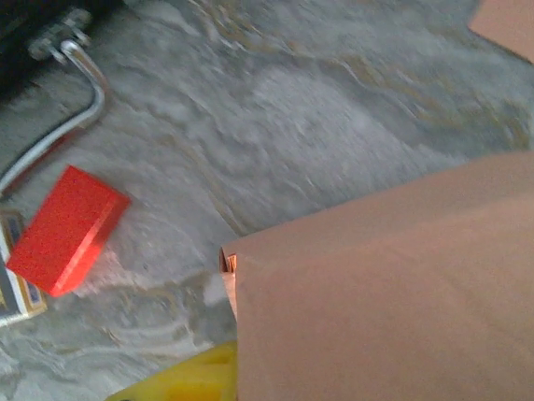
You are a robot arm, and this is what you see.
[request] To grasp the red block, what opening width is needed in meters?
[reply] 0.037 meters
[request] wondering how long the red block is
In meters, please.
[reply] 0.060 meters
[request] distance camera the red block
In meters, please.
[reply] 0.179 meters
